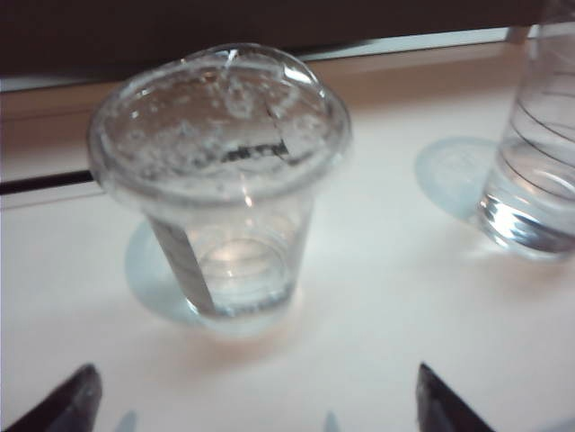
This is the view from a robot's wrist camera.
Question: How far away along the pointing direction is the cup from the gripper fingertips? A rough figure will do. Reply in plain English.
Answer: Along the tool axis, the cup sits beyond the tool tip by 6 centimeters.

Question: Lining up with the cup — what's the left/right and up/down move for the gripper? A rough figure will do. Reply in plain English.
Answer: The gripper is lined up with the cup once it moves 2 centimeters to the left and 2 centimeters up.

